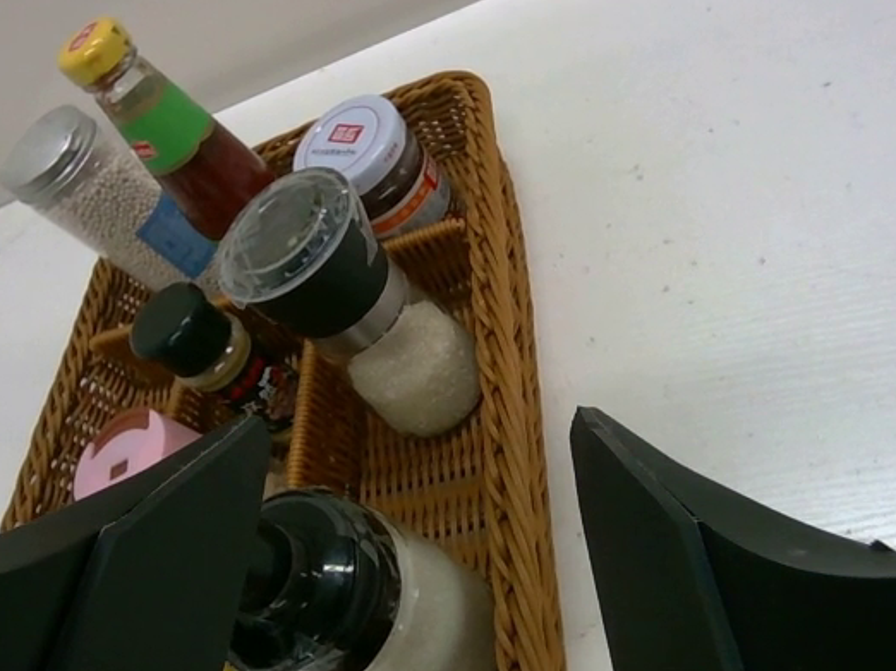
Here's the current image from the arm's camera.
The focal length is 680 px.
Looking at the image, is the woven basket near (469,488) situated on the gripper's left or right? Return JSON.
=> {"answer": "right"}
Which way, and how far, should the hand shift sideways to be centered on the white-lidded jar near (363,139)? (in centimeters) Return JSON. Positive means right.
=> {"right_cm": -3.1}
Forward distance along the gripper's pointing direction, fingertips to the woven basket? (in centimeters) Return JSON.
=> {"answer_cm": 6.7}
